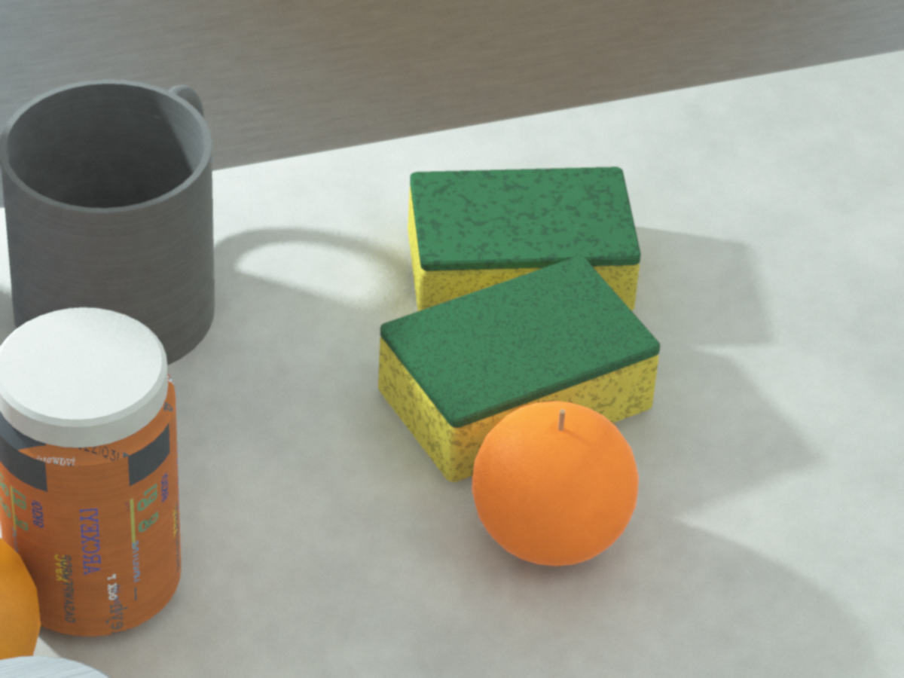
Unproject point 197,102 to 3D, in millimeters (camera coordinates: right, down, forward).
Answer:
(-116, -108, 1270)

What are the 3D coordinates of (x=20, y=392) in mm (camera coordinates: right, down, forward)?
(-163, 20, 1051)

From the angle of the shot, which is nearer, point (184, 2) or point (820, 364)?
point (820, 364)

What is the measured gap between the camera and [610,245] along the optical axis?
1264 millimetres

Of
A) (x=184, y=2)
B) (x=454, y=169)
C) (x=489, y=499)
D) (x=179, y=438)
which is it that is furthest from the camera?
(x=184, y=2)

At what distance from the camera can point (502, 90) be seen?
104.17 inches

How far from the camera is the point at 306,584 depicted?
1.152 metres

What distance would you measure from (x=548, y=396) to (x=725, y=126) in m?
0.254

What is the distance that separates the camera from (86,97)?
4.066 feet

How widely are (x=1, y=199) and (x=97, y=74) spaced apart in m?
0.199

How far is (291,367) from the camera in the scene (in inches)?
49.11

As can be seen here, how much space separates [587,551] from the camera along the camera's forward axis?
114.0cm

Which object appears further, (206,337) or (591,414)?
(206,337)

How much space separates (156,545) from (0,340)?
0.190m

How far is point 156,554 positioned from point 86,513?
4.7 cm

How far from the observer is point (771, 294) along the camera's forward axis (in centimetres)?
129.7

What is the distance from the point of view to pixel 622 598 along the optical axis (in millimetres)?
1154
